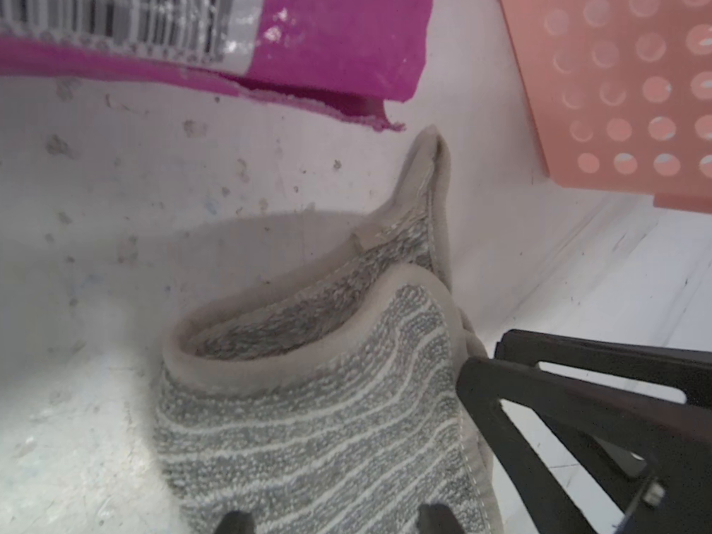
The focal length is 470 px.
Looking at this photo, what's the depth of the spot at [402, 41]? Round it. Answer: 10 centimeters.
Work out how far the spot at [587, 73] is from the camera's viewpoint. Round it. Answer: 19 centimeters.
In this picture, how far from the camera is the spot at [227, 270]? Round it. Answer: 14 centimeters.
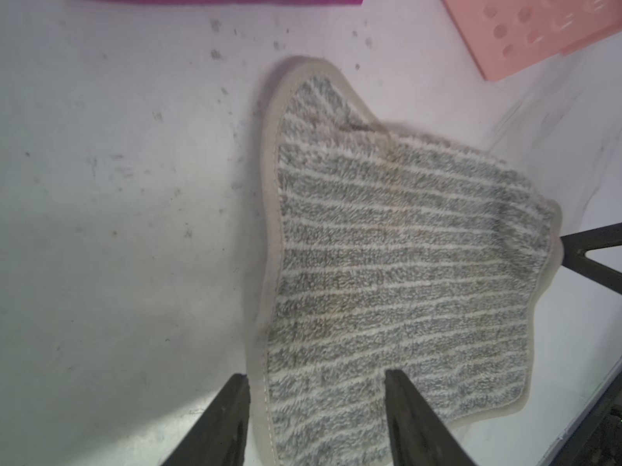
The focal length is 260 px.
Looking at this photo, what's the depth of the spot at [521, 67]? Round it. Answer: 19 centimeters.
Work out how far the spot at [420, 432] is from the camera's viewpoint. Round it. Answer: 7 centimeters.
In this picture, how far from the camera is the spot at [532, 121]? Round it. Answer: 23 centimeters.
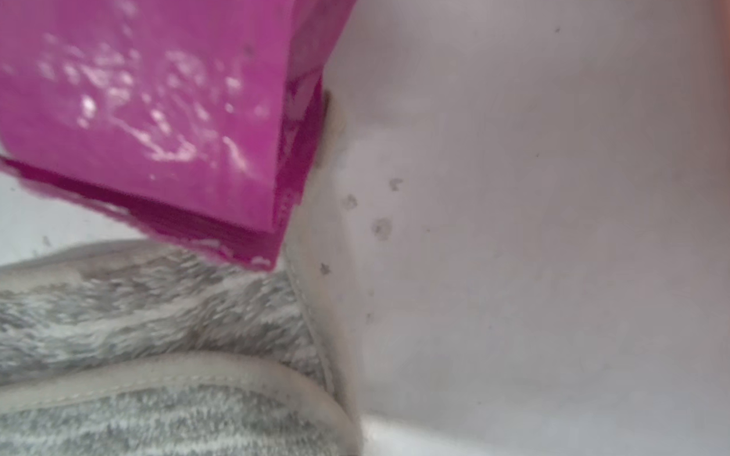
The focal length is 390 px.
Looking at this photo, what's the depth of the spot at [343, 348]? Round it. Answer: 11 centimeters.
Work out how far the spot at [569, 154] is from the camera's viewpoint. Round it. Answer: 10 centimeters.
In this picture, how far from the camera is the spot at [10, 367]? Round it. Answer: 10 centimeters.
